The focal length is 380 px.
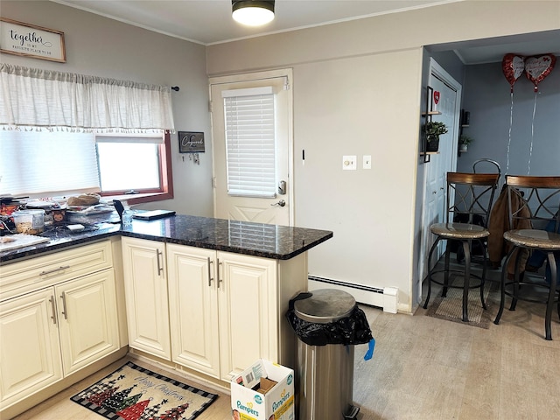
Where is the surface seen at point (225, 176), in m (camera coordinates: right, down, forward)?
(-0.61, -0.37, 4.22)

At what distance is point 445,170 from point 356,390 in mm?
3204

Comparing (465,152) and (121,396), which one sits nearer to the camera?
(121,396)

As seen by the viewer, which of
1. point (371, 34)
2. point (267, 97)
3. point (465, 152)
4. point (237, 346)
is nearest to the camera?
point (237, 346)

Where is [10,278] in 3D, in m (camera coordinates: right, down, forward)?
(-1.41, 0.36, 2.01)

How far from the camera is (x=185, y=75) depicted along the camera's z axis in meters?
3.86

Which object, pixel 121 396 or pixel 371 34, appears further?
pixel 371 34

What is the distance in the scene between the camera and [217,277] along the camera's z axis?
7.07 feet

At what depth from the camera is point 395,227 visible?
3350 millimetres

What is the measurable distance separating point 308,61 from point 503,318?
2845 mm

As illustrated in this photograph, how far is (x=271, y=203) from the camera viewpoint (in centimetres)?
399

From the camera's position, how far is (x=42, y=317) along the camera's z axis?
2158mm

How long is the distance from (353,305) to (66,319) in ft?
5.54

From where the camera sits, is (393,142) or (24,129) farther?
(393,142)

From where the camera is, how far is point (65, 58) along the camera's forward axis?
9.30 feet

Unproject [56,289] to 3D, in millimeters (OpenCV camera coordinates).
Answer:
(-1300, 460, 2219)

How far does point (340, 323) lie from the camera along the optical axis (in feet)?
6.13

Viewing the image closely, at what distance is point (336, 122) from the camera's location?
3502 millimetres

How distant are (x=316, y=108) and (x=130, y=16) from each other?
1.76m

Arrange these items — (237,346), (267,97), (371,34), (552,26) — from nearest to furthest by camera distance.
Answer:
(237,346) → (552,26) → (371,34) → (267,97)

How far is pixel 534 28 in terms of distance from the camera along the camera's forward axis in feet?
8.75

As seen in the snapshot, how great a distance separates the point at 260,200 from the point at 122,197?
137 cm

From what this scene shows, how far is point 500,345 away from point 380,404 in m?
1.23
